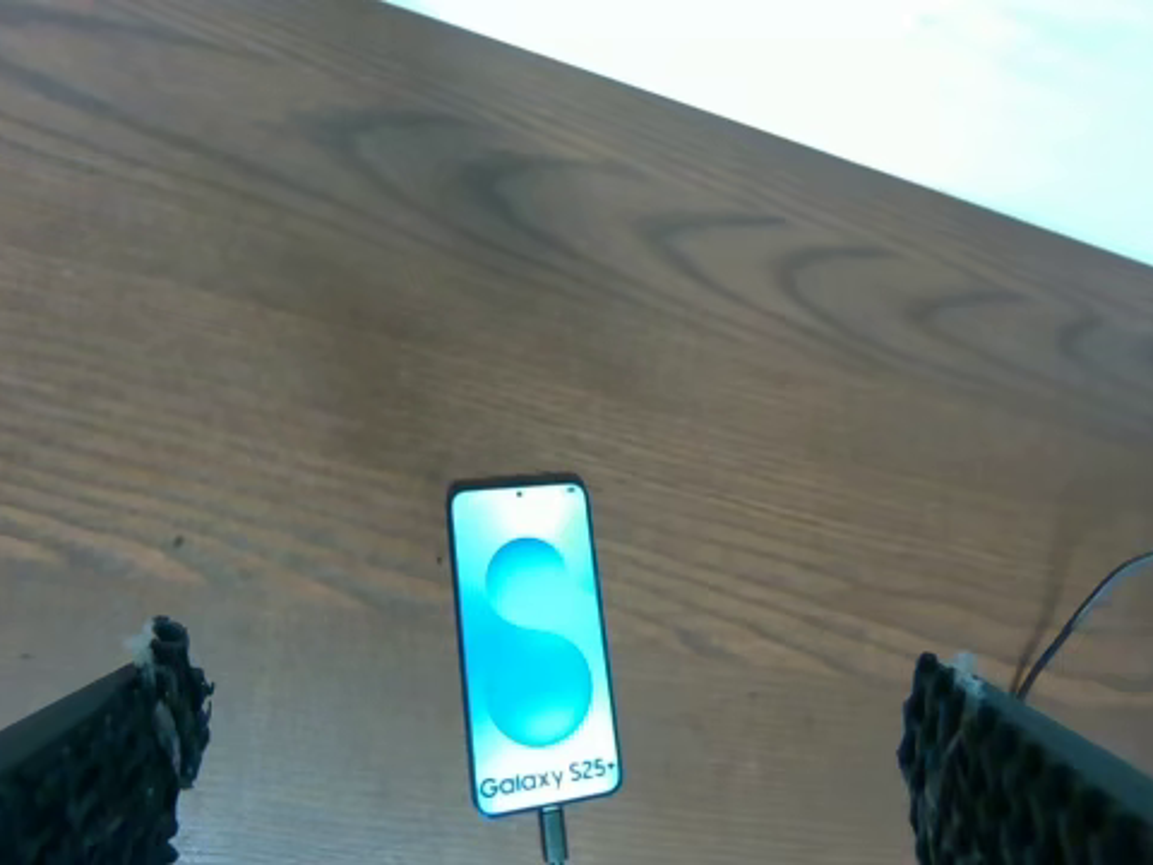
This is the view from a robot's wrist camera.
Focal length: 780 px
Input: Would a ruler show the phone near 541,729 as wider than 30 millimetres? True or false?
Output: True
